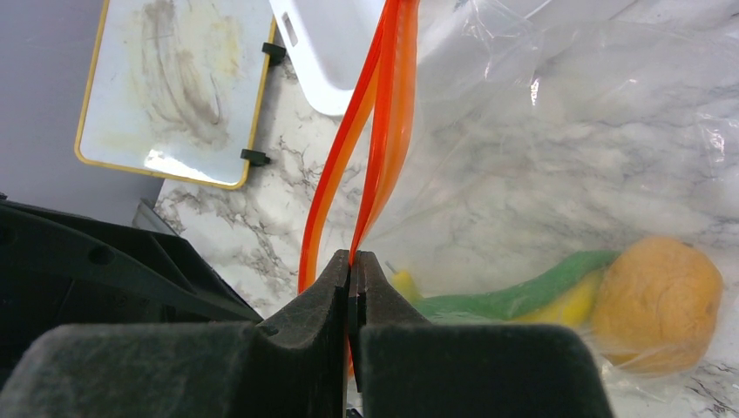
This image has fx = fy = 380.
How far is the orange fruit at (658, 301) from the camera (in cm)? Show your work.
Physical size ~ 8.9 cm
Edges: (641, 371), (674, 240)
Apparent size = sqrt((674 - 641)**2 + (371 - 240)**2) = 135 px
Depth = focal length * physical size / apparent size = 380 * 8.9 / 135 = 25.1 cm
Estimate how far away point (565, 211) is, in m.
0.307
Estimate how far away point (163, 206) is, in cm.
65.4
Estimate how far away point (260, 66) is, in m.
0.506
